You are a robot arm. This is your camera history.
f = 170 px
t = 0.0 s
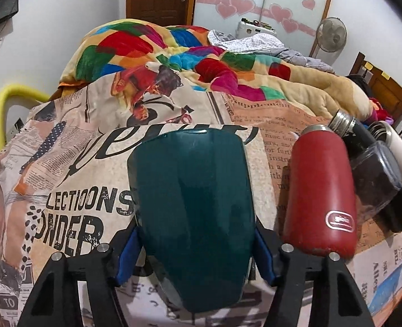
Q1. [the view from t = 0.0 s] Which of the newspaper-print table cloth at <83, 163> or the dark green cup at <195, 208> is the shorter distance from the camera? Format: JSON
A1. {"result": "dark green cup"}

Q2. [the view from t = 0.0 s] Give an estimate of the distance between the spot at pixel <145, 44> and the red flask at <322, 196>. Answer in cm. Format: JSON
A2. {"result_cm": 58.7}

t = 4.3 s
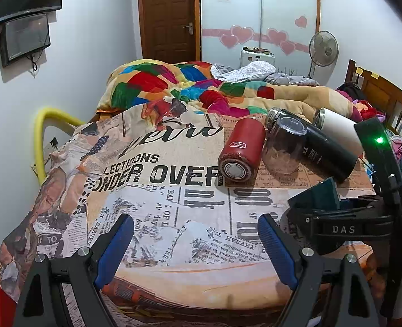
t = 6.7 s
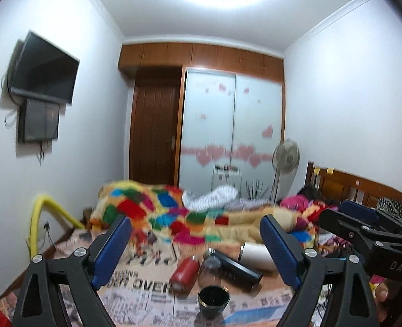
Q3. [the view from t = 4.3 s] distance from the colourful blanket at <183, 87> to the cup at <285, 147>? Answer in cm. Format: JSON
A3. {"result_cm": 72.2}

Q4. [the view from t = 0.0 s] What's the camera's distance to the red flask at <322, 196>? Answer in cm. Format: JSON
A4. {"result_cm": 8.9}

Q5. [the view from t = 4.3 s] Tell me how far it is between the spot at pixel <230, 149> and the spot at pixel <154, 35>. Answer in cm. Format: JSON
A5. {"result_cm": 280.9}

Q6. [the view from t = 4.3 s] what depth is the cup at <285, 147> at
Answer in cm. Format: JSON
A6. {"result_cm": 25.2}

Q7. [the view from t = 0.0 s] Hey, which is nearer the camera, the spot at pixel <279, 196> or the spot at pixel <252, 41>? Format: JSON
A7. {"result": "spot at pixel <279, 196>"}

